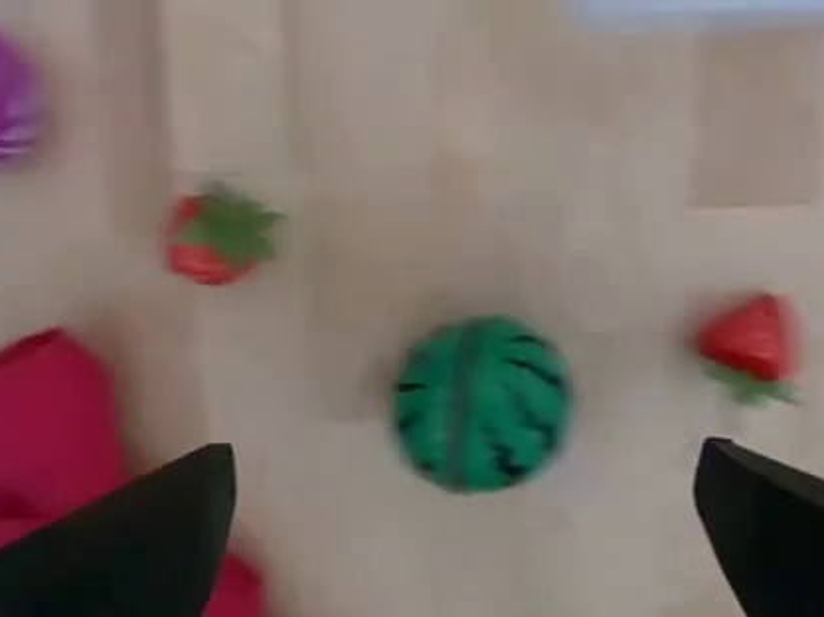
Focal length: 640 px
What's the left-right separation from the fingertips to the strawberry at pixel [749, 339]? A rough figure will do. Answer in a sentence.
The left/right displacement of the strawberry at pixel [749, 339] relative to the tool tip is 11 cm right.

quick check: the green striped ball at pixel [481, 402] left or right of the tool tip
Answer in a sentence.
Aligning the TCP with the green striped ball at pixel [481, 402] requires a shift to the right.

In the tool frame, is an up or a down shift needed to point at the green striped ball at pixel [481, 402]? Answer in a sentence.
In the gripper's own frame, the vertical direction toward the green striped ball at pixel [481, 402] is down.

